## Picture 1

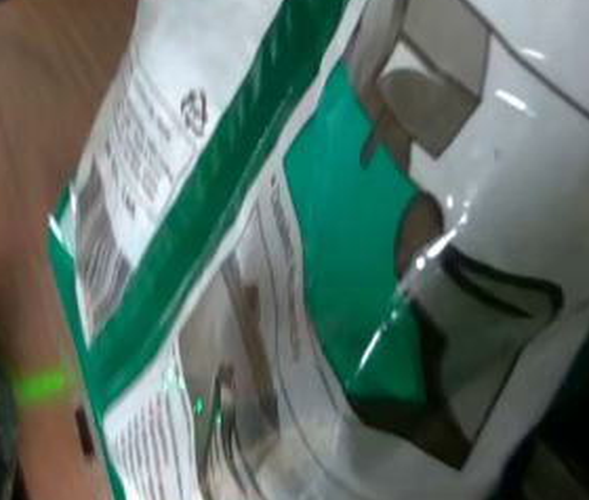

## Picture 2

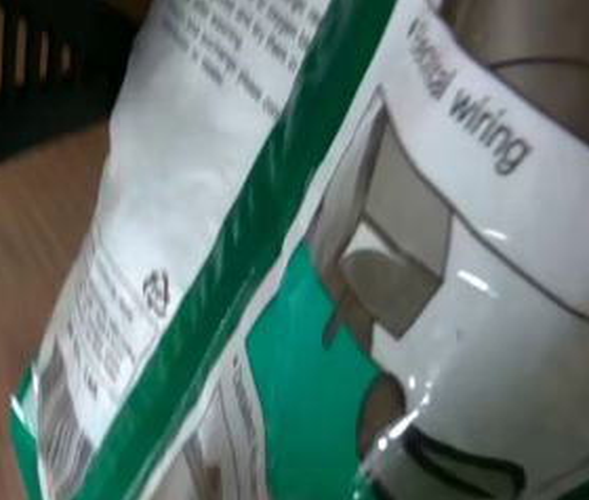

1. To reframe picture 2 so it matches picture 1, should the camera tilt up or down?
Down
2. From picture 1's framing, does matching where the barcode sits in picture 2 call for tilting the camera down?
No
